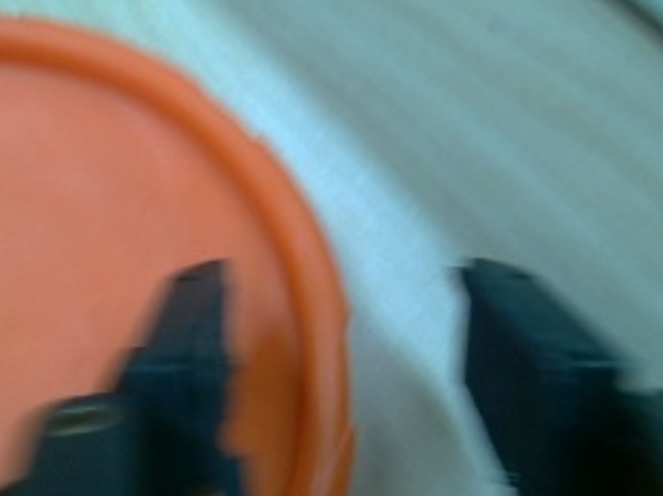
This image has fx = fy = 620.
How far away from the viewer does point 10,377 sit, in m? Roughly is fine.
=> 0.10 m
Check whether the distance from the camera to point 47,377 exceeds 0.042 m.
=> Yes
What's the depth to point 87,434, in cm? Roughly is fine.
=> 6 cm
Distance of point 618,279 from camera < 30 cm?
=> Yes
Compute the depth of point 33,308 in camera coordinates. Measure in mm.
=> 102 mm
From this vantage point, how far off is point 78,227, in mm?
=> 110 mm
